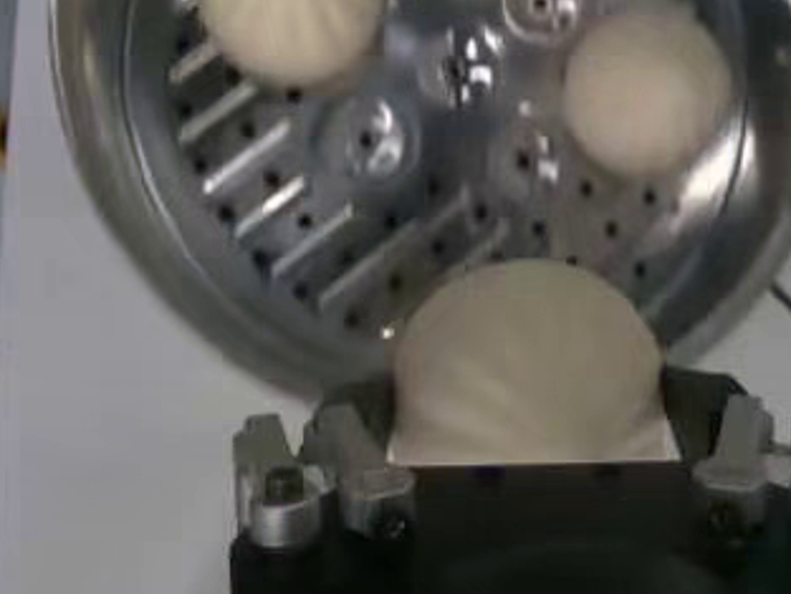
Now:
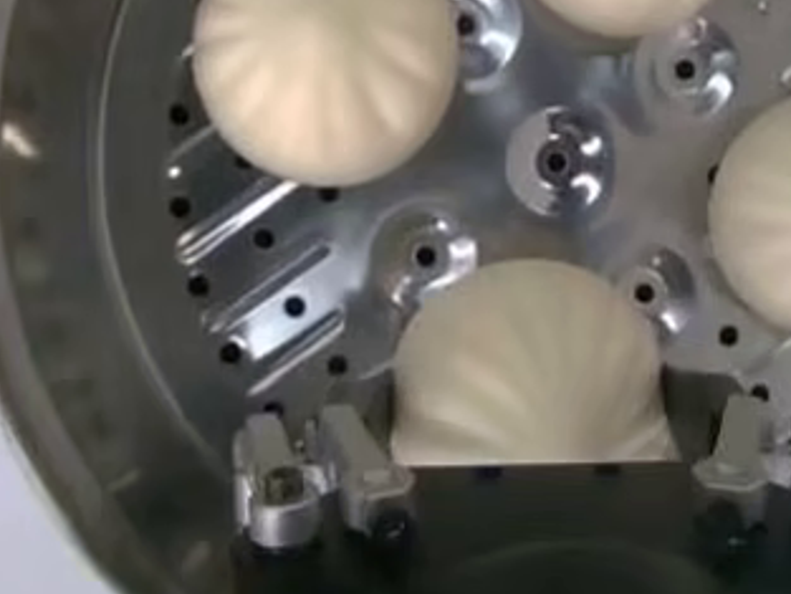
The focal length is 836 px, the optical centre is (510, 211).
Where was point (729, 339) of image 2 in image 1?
[587, 190]
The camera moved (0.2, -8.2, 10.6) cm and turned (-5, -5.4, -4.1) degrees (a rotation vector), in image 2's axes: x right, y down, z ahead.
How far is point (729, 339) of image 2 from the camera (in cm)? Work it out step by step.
In image 1: (587, 190)
Lens distortion: small
With the camera's turn undone = (587, 190) rotated by (5, 5.4, 4.1) degrees = (672, 124)
Disparity in y = 124 − 339 = -215 px
Pixels from centre = 124 − 211 = -87 px
Depth = (focal length × move down − pixels from centre × move ahead) ÷ disparity = (836 × (-8.2) − (-87) × 10.6) ÷ (-215) = (-6855.2 − (-922.2)) ÷ (-215) = -5933 ÷ (-215) = 27.6 cm
